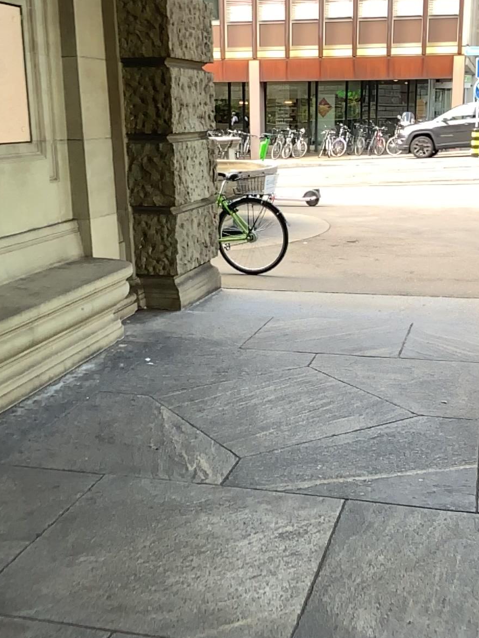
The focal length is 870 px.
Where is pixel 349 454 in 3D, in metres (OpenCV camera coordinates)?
(0.47, 0.57, 3.68)

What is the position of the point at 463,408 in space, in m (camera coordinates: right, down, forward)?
(1.09, 0.44, 4.18)

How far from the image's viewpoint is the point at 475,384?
4521mm

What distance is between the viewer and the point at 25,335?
4.44m

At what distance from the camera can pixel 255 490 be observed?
335cm

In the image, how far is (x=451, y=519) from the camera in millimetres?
3090

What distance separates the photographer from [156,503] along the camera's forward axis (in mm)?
3262

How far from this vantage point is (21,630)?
2483 mm

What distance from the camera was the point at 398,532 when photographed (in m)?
3.01

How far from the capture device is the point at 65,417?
4.17m

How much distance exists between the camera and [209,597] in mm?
2628
